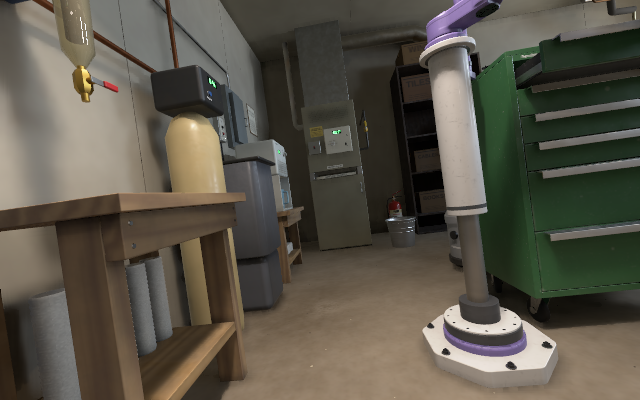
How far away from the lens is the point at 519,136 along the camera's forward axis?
94.2 cm

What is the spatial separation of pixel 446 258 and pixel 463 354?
128.6 centimetres

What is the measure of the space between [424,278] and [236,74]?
7.843 feet

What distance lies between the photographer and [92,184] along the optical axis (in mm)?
974

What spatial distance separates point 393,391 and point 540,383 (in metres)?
0.38

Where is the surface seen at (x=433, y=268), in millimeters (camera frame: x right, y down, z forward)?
(746, 450, 1833)

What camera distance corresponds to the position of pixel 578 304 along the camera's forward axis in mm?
1122

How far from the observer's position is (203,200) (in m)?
0.69

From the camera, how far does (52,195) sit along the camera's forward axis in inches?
32.92

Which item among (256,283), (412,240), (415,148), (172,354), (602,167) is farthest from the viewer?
(415,148)

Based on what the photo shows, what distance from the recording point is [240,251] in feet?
4.79

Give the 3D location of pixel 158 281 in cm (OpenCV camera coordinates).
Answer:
(-49.5, 25.0, 85.5)

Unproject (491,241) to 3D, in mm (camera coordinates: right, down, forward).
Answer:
(738, 178, 1200)

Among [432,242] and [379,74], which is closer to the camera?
[432,242]

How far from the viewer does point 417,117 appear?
3.45 m

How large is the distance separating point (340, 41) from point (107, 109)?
2.53 m

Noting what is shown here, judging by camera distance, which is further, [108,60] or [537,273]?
[108,60]

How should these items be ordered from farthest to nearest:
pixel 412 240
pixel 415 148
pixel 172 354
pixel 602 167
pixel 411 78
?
pixel 415 148, pixel 411 78, pixel 412 240, pixel 602 167, pixel 172 354

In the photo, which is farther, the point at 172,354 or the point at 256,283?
the point at 256,283

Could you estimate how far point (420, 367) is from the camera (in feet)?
2.86

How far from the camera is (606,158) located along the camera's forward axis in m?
0.92

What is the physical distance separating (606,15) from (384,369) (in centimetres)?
476.8

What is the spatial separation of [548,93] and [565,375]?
33.64 inches
